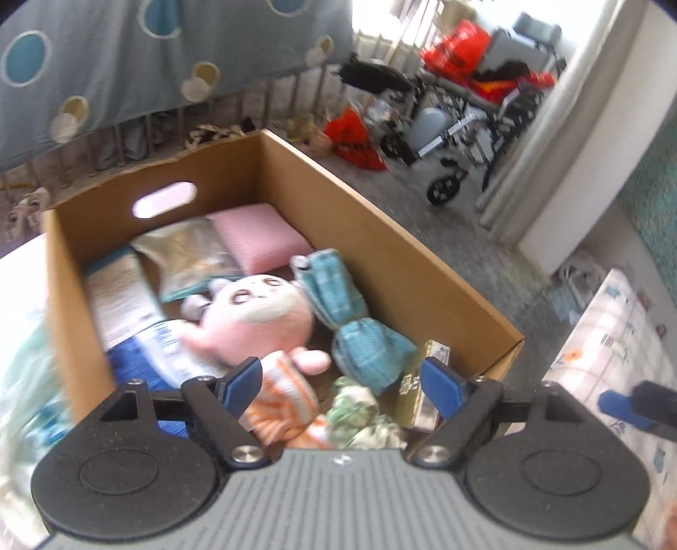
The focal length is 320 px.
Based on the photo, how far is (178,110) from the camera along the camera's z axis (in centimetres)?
106.8

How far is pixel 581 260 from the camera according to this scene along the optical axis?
3.988ft

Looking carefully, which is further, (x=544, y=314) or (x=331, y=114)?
(x=331, y=114)

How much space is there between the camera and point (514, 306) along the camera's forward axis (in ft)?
3.423

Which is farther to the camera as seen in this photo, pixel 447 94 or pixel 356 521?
pixel 447 94

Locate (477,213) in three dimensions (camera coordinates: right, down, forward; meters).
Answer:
(0.638, -0.343, 1.385)

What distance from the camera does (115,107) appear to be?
833 millimetres

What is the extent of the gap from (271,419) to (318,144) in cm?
134.1

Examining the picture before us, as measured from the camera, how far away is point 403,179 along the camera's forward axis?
1404mm

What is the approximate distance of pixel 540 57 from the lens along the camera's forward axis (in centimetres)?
103.3

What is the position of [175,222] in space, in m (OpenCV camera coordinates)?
(-0.209, -0.078, 0.348)

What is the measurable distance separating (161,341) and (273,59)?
136.1 cm

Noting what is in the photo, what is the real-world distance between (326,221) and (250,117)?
4.301 feet

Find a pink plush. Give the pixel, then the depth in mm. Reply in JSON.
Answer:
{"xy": [258, 317], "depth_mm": 234}

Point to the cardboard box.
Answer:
(381, 237)

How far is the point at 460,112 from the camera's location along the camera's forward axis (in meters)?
1.395

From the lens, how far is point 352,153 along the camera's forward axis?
1.366 m

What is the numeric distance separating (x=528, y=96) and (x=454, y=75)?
0.354 metres

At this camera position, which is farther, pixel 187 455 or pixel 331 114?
pixel 331 114
